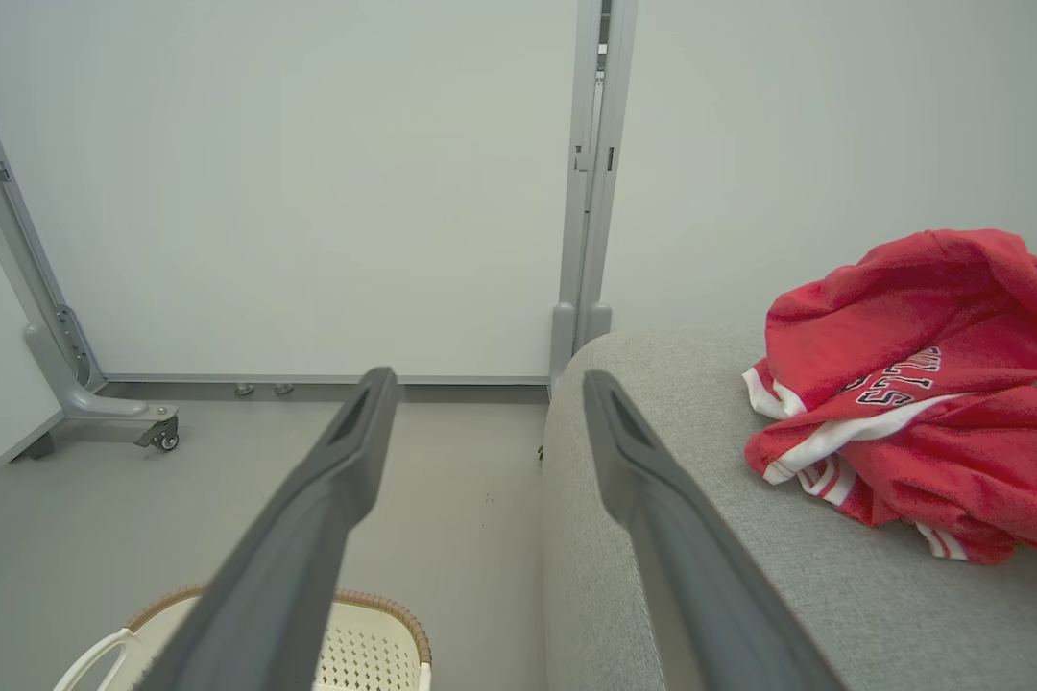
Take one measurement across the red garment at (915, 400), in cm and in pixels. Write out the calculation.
Physical span ≈ 15.5 cm
Opposite edges: (915, 235), (915, 524)
Apparent span = 524 − 235 = 289 px
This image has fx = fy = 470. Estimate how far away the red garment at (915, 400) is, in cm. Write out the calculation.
Distance from the camera = focal length × physical span ÷ apparent span = 470 × 15.5 ÷ 289 = 25.2 cm
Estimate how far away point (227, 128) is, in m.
0.742
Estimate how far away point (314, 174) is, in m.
0.772
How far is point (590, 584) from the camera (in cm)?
30.7
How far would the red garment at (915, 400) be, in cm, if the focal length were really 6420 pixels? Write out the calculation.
Distance from the camera = focal length × physical span ÷ apparent span = 6420 × 15.5 ÷ 289 = 344.3 cm
